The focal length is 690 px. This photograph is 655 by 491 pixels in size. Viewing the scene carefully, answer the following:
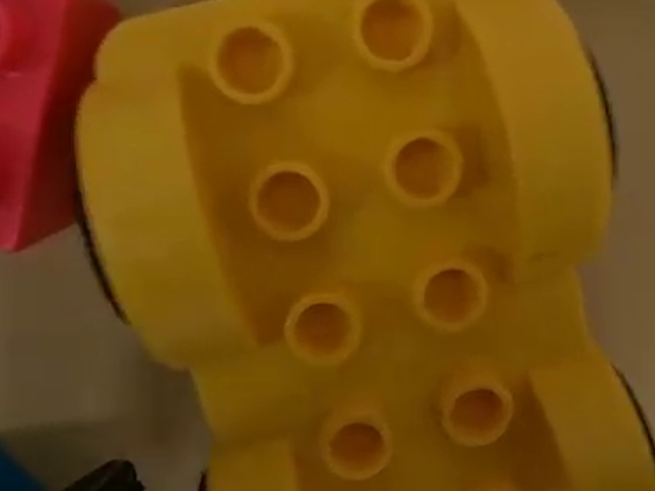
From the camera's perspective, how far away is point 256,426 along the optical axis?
8.3 cm

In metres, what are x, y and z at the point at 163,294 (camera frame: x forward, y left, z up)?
(0.073, 0.017, -0.005)

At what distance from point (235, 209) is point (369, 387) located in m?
0.026

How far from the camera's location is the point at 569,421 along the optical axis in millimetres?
78

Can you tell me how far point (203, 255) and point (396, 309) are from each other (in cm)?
2.3

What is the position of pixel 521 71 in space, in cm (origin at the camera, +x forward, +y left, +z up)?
(6.9, -2.0, 1.8)

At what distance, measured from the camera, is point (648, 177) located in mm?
105

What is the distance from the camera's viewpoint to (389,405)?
82 millimetres

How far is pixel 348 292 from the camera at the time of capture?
3.11 inches

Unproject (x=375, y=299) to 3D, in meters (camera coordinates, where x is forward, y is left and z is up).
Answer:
(0.080, -0.006, -0.006)

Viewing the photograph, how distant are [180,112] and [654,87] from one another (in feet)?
0.239

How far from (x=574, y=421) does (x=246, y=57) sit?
0.180ft

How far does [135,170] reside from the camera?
70 mm

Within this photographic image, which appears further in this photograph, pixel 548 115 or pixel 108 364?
pixel 108 364

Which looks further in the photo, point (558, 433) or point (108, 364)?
point (108, 364)

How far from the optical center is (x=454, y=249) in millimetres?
78

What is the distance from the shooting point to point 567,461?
0.251 feet

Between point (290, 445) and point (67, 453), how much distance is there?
0.048 meters

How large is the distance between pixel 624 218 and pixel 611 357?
2.4 cm

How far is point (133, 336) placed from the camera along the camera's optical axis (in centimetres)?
10.9
